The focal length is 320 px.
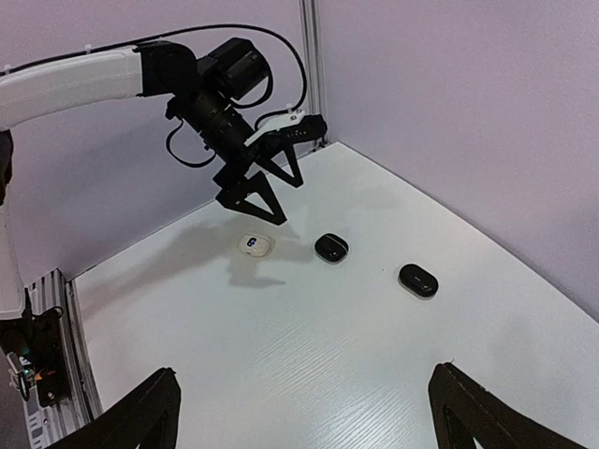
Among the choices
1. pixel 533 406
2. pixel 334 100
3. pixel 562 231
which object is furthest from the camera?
pixel 334 100

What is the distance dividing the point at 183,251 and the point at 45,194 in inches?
12.27

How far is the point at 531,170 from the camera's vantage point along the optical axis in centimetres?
39.7

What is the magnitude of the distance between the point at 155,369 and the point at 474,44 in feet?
2.216

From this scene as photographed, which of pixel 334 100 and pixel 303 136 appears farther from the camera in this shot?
pixel 334 100

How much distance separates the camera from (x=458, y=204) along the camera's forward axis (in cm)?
56.3

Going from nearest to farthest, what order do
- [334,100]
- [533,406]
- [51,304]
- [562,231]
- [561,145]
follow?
1. [533,406]
2. [561,145]
3. [562,231]
4. [51,304]
5. [334,100]

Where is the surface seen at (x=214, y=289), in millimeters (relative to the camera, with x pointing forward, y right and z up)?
(506, -141, -108)

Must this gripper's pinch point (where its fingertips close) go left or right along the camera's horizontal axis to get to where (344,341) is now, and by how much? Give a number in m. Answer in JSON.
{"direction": "right", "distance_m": 0.060}

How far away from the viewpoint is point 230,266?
21.23 inches

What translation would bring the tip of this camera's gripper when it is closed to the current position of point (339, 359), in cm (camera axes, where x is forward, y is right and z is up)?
(31.1, 5.1, -13.1)

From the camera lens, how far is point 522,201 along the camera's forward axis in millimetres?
434

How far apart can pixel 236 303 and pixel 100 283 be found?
0.966 feet

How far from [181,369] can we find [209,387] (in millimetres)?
54

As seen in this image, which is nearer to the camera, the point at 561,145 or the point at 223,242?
the point at 561,145

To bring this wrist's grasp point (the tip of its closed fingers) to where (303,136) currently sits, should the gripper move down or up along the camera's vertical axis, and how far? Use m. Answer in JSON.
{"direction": "up", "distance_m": 0.154}

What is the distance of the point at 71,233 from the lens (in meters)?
0.559

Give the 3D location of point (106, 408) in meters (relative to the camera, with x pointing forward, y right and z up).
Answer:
(0.359, -0.290, -0.275)

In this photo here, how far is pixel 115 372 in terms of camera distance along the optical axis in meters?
0.402

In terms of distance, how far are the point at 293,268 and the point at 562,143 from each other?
0.462 m

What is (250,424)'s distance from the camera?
0.348m

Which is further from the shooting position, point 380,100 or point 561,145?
point 380,100

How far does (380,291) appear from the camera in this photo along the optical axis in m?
0.474

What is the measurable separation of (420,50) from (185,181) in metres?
0.546

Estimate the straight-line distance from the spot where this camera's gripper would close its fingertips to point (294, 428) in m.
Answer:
0.320

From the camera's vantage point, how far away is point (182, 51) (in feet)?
0.987

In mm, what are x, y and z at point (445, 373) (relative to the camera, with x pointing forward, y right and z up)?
(83, 44, -46)
